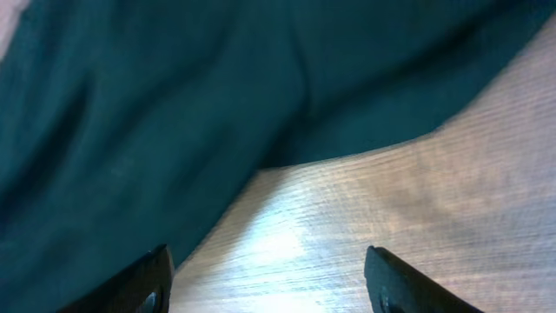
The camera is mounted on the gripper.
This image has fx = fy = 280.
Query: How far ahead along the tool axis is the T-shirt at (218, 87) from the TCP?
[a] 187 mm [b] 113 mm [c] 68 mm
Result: b
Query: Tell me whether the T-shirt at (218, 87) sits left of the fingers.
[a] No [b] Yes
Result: b
